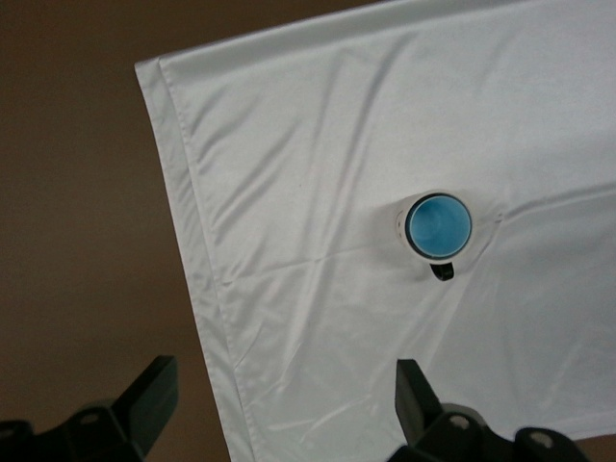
The real-world width of the blue cup is close to 9.4 centimetres.
From the viewpoint of this photo, the cloth is 55.3 centimetres away.
